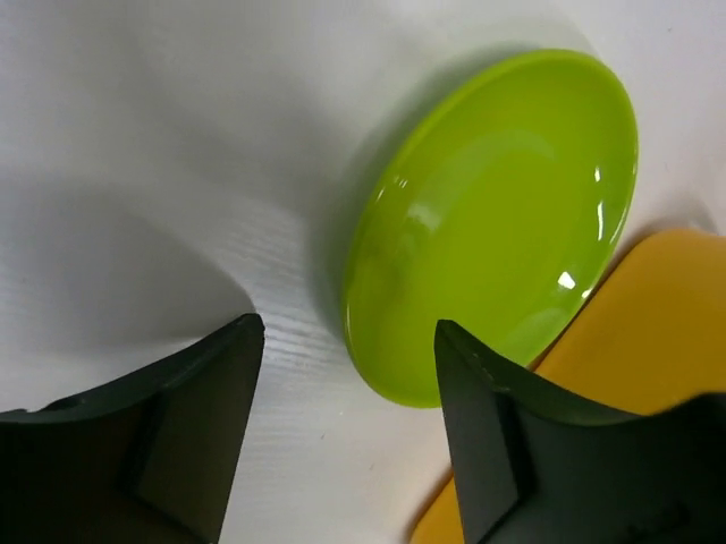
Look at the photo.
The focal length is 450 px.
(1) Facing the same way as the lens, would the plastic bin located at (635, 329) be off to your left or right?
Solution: right
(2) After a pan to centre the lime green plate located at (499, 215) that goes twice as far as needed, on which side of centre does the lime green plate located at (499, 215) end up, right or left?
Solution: left
